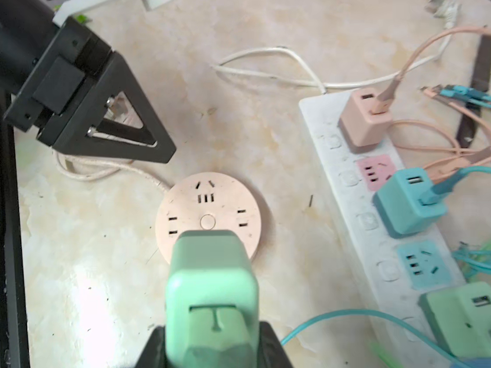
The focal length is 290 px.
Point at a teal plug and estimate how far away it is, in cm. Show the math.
Position in the image: (406, 216)
Opposite edges: (381, 217), (431, 188)
Size in the image = √((431 − 381)² + (217 − 188)²) = 58 px
Physical size ≈ 4.9 cm
Distance = focal length × physical size ÷ size in the image = 290 × 4.9 ÷ 58 = 24.5 cm
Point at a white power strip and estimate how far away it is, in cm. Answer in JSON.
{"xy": [386, 287], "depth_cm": 24.4}
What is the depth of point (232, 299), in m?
0.080
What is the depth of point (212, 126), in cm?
36.5
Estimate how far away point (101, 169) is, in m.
0.348
